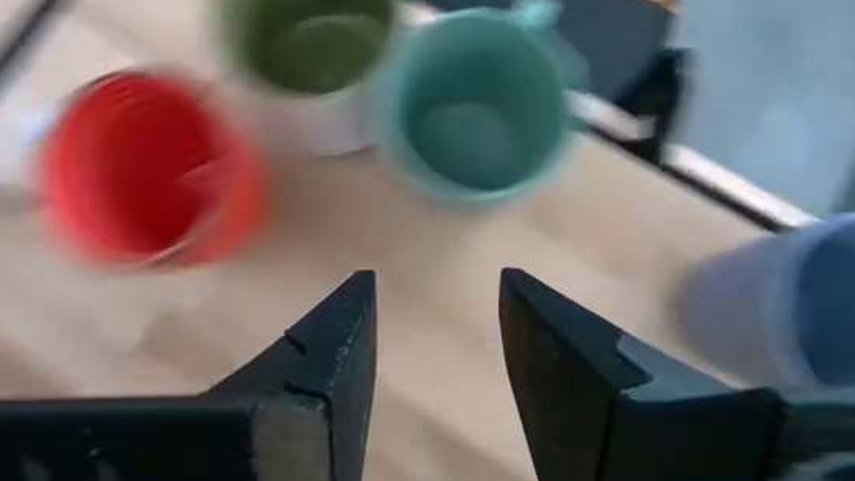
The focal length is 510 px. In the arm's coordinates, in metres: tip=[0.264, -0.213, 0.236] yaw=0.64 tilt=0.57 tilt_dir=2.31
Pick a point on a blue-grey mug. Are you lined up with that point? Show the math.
Blue-grey mug: at (803, 306)
Where the gripper would land: (433, 305)
Offset right in the image ≈ 0.215 m
Offset up in the image ≈ -0.001 m
Image right, in the arm's axes = (cos(yaw), sin(yaw)) = (cos(0.64), sin(0.64)) = (0.802, 0.597)
Image up, in the arm's axes = (-sin(yaw), cos(yaw)) = (-0.597, 0.802)
Move = offset right · image right + offset up · image up = 0.215 · (0.802, 0.597) + (-0.001) · (-0.597, 0.802) = (0.173, 0.128) m
New position = tip + move = (0.264, -0.213) + (0.173, 0.128) = (0.437, -0.085) m
Distance to move = √(0.173² + 0.128²) = 0.215 m
Lined up (within 0.02 m)? 0.215 ≥ 0.02, so no
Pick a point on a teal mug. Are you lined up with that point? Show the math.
Teal mug: at (474, 101)
Where the gripper would land: (433, 305)
Offset right in the image ≈ 0.025 m
Offset up in the image ≈ 0.121 m
Image right, in the arm's axes = (cos(yaw), sin(yaw)) = (cos(0.64), sin(0.64)) = (0.802, 0.597)
Image up, in the arm's axes = (-sin(yaw), cos(yaw)) = (-0.597, 0.802)
Move = offset right · image right + offset up · image up = 0.025 · (0.802, 0.597) + 0.121 · (-0.597, 0.802) = (-0.052, 0.112) m
New position = tip + move = (0.264, -0.213) + (-0.052, 0.112) = (0.212, -0.101) m
Distance to move = √((-0.052)² + 0.112²) = 0.123 m
Lined up (within 0.02 m)? 0.123 ≥ 0.02, so no
